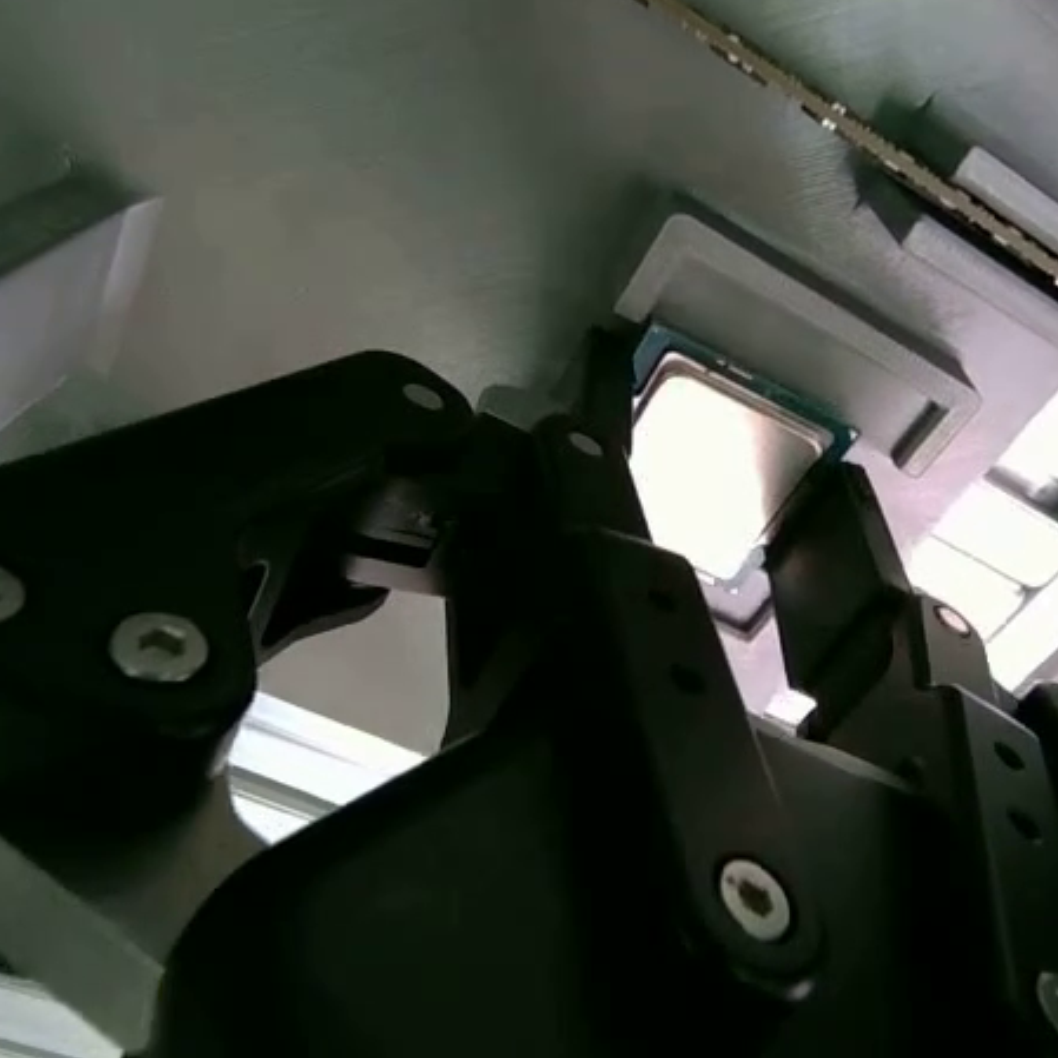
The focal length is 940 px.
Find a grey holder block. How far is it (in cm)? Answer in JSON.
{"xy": [708, 276], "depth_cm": 13.7}
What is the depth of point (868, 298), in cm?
14.9
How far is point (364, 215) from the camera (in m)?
0.143
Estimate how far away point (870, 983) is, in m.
0.068
